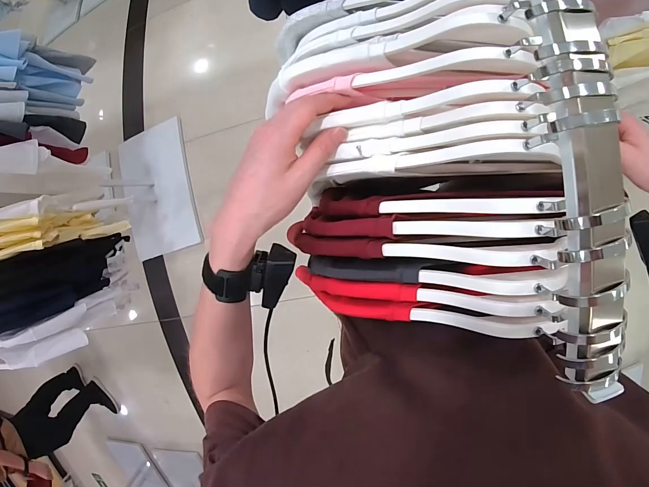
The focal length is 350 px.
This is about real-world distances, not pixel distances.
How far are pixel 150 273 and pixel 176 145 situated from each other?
62.8cm

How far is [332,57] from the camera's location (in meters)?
0.306

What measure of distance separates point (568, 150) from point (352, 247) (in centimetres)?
22.8

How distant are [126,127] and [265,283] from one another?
1.569 metres

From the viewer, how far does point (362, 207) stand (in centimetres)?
35.0

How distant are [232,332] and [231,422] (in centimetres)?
9.6

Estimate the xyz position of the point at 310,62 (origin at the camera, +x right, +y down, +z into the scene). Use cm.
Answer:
(-2.2, -18.1, 32.2)

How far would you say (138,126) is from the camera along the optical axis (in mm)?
1437

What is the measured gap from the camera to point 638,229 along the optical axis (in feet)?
0.913

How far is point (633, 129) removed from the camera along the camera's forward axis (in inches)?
9.60

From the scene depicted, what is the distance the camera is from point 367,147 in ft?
1.061

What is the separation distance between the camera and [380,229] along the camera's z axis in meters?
0.325

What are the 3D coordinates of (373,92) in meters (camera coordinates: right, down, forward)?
(0.045, -0.159, 0.343)

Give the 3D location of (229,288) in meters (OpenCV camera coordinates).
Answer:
(-0.097, 0.044, 0.342)

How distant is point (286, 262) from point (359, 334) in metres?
0.210

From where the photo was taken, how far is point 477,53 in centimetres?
22.8

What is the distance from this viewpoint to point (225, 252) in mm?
328
